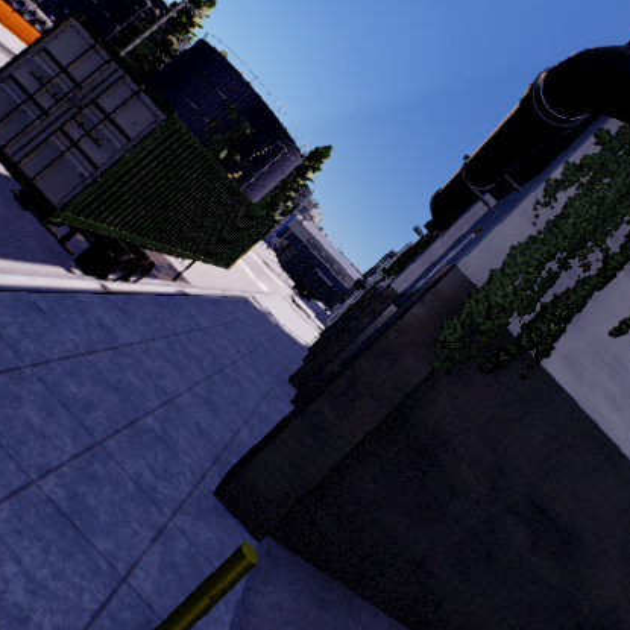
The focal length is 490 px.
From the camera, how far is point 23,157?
760 centimetres

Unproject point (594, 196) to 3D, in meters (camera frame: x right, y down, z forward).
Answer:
(4.38, -1.85, 6.97)

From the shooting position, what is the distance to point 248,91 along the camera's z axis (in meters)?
52.6

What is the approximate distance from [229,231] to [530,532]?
1098cm

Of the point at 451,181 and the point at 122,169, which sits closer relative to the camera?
the point at 122,169

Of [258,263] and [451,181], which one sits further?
[258,263]

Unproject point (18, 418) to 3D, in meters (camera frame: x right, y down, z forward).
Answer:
(-3.02, 1.02, 5.60)

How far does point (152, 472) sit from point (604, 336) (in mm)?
7120

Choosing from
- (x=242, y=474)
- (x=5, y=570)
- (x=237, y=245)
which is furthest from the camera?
(x=237, y=245)

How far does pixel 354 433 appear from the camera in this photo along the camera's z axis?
7.45m

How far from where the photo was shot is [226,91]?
5251cm

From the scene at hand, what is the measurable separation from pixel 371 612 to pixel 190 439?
12.6 feet

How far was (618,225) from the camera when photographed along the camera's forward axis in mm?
7054

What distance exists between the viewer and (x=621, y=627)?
7814 mm

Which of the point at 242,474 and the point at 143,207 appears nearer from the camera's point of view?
the point at 242,474

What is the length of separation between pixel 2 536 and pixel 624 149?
899 cm

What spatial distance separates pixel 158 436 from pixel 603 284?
7351mm

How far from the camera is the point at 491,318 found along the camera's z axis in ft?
23.1

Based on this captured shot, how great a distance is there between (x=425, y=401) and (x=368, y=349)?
55.0 inches

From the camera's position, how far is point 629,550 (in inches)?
306

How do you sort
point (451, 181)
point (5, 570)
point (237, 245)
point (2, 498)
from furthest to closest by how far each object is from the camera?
point (237, 245) > point (451, 181) > point (2, 498) > point (5, 570)

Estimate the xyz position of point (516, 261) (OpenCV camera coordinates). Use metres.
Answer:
(3.11, -0.82, 7.08)

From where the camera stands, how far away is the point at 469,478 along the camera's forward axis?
25.8ft
